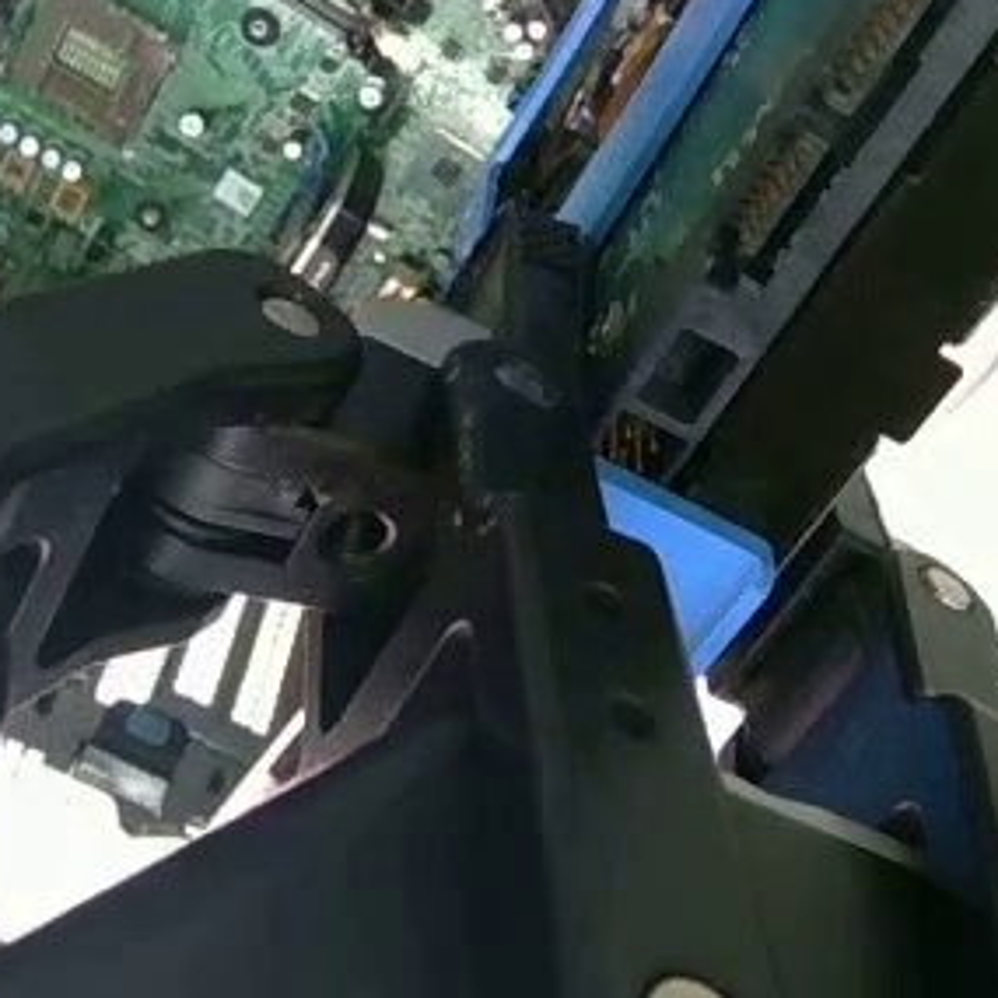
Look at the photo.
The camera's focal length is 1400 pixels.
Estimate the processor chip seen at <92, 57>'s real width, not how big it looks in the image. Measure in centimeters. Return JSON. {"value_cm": 4.1}
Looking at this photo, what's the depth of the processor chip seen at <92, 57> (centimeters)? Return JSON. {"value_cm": 42.3}
